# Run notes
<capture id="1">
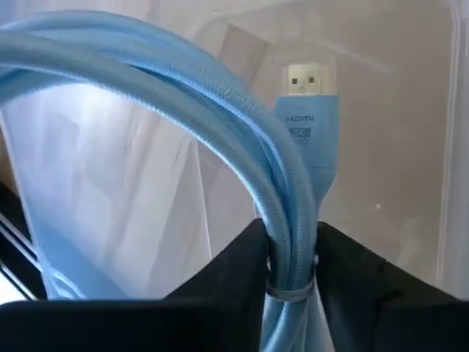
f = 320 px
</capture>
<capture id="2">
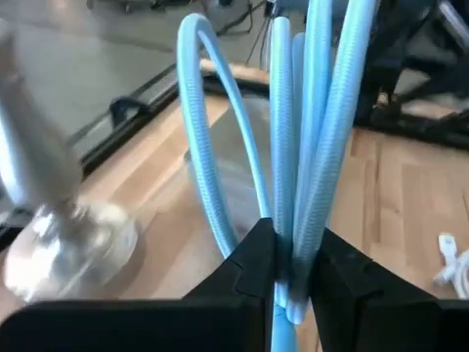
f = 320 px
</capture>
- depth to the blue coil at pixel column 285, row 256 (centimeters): 9
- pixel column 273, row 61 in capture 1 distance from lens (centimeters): 14
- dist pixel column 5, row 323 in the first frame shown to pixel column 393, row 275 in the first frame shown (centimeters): 7
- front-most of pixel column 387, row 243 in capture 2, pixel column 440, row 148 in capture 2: pixel column 387, row 243 in capture 2
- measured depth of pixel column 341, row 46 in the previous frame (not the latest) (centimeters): 13
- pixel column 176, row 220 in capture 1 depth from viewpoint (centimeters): 20
